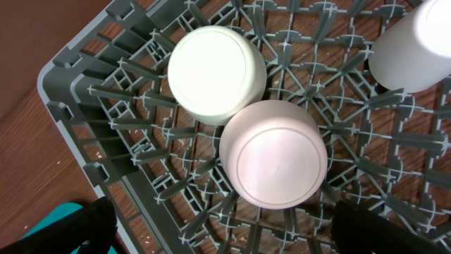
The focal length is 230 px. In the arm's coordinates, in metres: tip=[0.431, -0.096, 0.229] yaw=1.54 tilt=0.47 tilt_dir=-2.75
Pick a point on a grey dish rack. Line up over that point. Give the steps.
Grey dish rack: at (106, 92)
Going straight down, the gripper lands at: (250, 162)
Offset right in the image ≈ -0.191 m
Offset up in the image ≈ 0.077 m
Image right, in the arm's axes = (cos(yaw), sin(yaw)) = (cos(1.54), sin(1.54)) = (0.031, 1.000)
Image up, in the arm's axes = (-sin(yaw), cos(yaw)) = (-1.000, 0.031)
Move = offset right × image right + offset up × image up = -0.191 × (0.031, 1.000) + 0.077 × (-1.000, 0.031) = (-0.083, -0.189) m
New position = tip + move = (0.431, -0.096) + (-0.083, -0.189) = (0.348, -0.285) m
Length of the move = √((-0.083)² + (-0.189)²) = 0.206 m
Lined up to begin with (within 0.02 m)? 0.206 ≥ 0.02, so no
